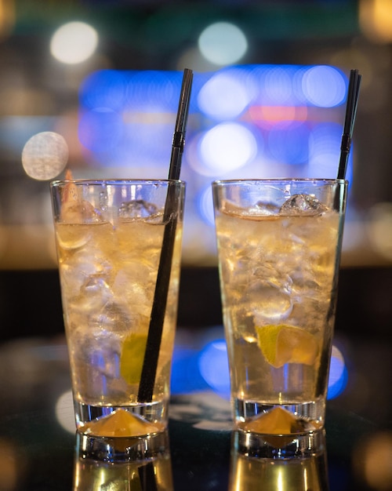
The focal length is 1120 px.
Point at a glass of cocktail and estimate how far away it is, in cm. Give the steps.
Pixel: (119, 300)
Endpoints: (117, 182), (121, 445)
Size in the image = √((121 − 117)² + (445 − 182)²) = 263 px
Actual size ≈ 15.4 cm
Distance from the camera = focal length × actual size ÷ size in the image = 1120 × 15.4 ÷ 263 = 65.6 cm
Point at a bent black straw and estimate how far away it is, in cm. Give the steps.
Pixel: (165, 249)
Endpoints: (147, 400), (186, 68)
Size in the image = √((186 − 147)² + (400 − 68)²) = 334 px
Actual size ≈ 19.6 cm
Distance from the camera = focal length × actual size ÷ size in the image = 1120 × 19.6 ÷ 334 = 65.7 cm
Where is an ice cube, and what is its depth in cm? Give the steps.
Pixel: (303, 205)
Endpoints: (281, 206), (324, 205)
Size in the image = √((324 − 281)² + (206 − 205)²) = 43 px
Actual size ≈ 2.5 cm
Distance from the camera = focal length × actual size ÷ size in the image = 1120 × 2.5 ÷ 43 = 65.1 cm
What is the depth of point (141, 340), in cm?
65.1
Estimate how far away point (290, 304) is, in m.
0.65
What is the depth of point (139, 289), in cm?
65.1
